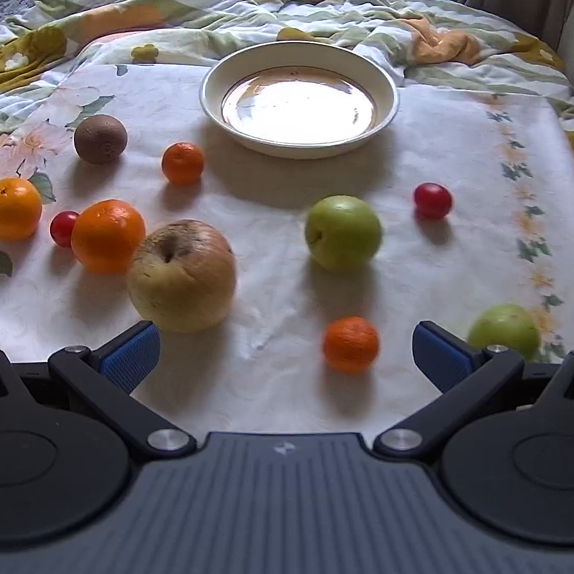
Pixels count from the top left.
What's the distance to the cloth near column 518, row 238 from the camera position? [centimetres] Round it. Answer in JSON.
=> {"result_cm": 30}
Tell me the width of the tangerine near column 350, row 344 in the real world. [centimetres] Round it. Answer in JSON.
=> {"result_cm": 3}
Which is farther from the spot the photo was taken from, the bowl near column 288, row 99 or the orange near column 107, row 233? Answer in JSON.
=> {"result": "bowl"}
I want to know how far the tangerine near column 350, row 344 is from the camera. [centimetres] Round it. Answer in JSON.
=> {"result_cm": 23}
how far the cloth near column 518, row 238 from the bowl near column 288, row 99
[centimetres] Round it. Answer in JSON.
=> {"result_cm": 27}
